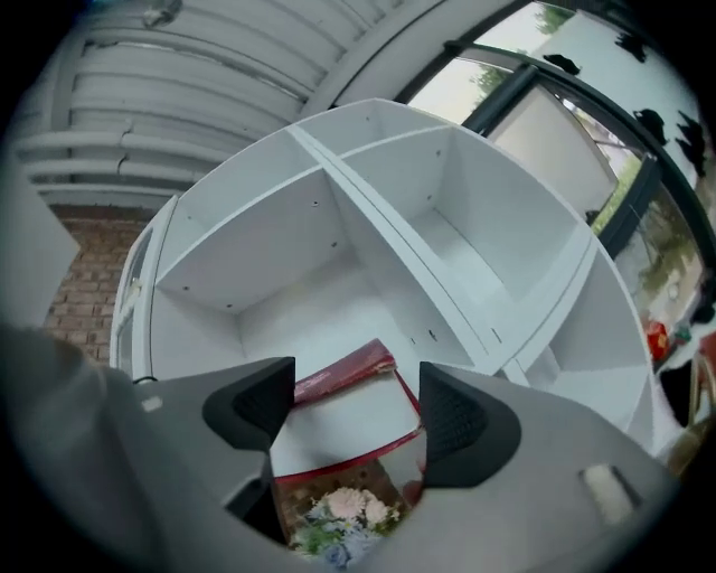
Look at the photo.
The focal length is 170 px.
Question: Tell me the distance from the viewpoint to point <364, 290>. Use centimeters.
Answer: Maybe 40.2 centimeters.

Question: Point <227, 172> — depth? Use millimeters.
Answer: It's about 372 millimeters away.

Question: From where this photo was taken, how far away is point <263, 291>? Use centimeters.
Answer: Its depth is about 40.6 centimeters.

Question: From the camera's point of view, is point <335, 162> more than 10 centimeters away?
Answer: Yes.

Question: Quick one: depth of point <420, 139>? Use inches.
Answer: About 10.0 inches from the camera.

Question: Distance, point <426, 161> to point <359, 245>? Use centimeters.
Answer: My estimate is 24.2 centimeters.

